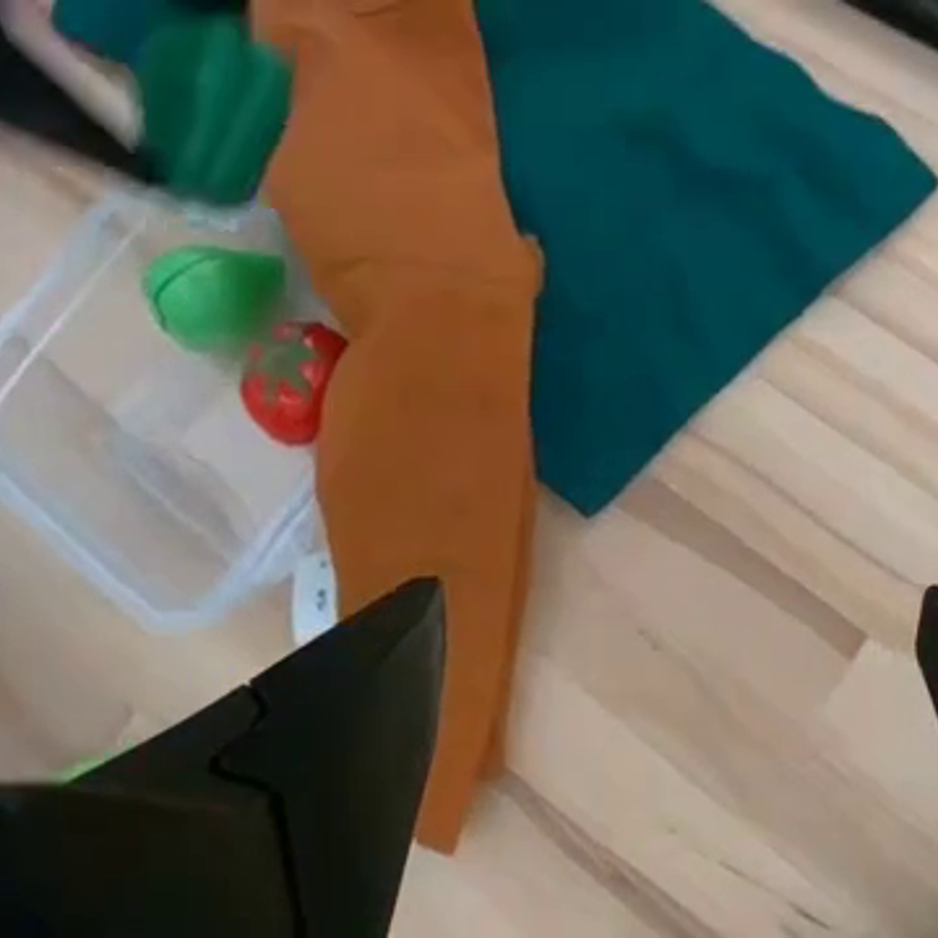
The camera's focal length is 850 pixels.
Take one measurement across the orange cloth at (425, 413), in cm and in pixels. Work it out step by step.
Actual size ≈ 7.8 cm
Opposite edges: (323, 431), (526, 396)
Size in pixels = √((526 - 323)² + (431 - 396)²) = 206 px
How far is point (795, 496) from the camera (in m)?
0.368
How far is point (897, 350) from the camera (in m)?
0.377
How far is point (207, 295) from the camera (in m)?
0.382
